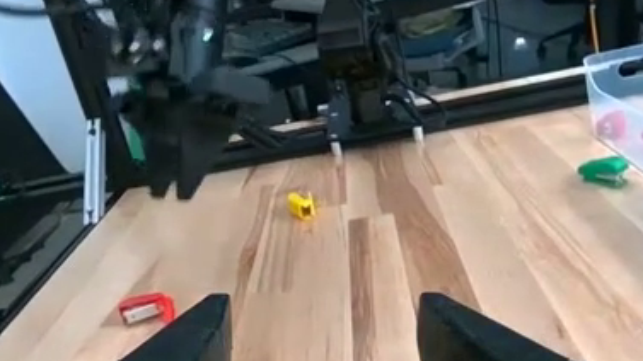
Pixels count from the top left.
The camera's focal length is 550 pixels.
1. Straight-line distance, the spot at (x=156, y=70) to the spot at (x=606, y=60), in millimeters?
Close to 468 millimeters.
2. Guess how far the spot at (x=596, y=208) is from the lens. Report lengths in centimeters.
Roughly 47.6 centimeters from the viewpoint.
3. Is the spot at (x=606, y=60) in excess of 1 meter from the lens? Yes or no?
No
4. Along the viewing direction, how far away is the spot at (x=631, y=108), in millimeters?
Close to 513 millimeters.
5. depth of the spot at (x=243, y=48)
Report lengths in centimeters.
Somewhere near 129.2 centimeters.
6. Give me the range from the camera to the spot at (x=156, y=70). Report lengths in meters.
About 0.413 meters from the camera.
